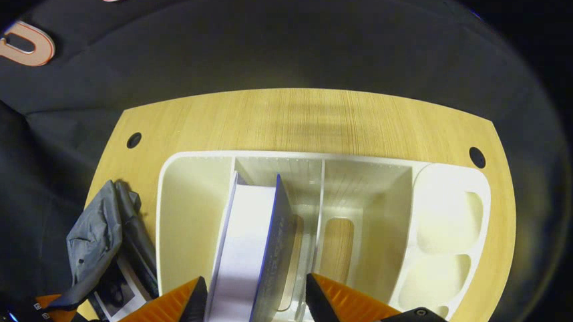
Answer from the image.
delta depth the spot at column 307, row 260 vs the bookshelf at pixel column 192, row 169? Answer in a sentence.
In this image, the spot at column 307, row 260 is behind the bookshelf at pixel column 192, row 169 by roughly 8.1 centimetres.
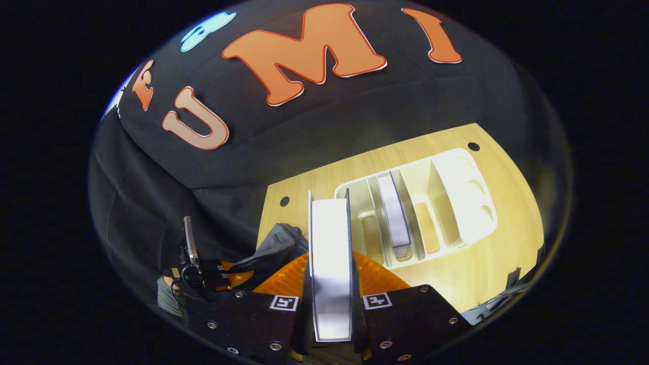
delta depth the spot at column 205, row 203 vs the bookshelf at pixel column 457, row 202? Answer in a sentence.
In this image, the spot at column 205, row 203 is behind the bookshelf at pixel column 457, row 202 by roughly 56.2 centimetres.
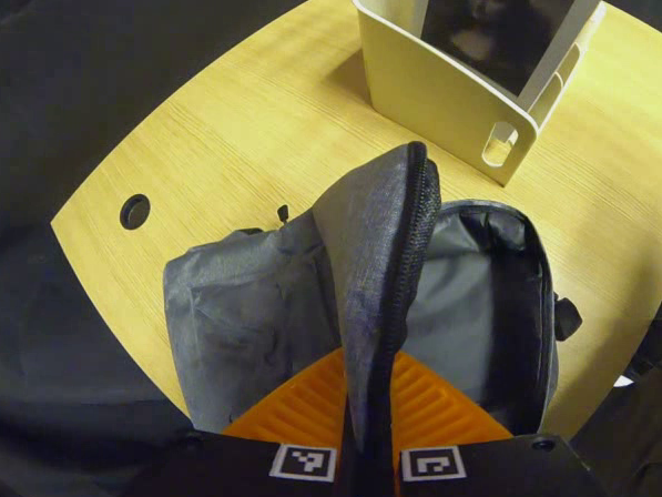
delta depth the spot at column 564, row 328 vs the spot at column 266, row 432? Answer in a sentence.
In this image, the spot at column 564, row 328 is behind the spot at column 266, row 432 by roughly 22.3 centimetres.
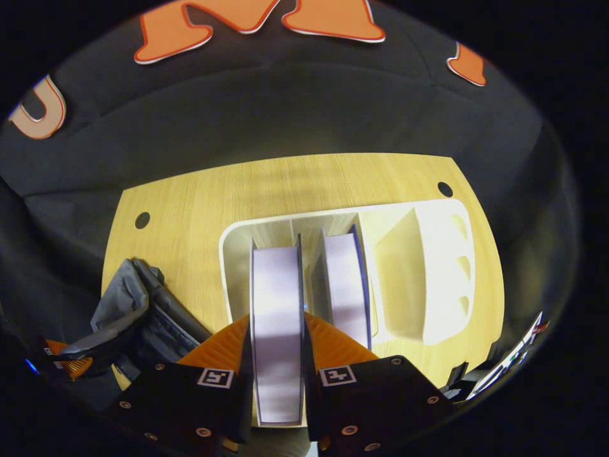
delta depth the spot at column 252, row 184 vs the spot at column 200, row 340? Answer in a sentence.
In this image, the spot at column 252, row 184 is behind the spot at column 200, row 340 by roughly 17.1 centimetres.
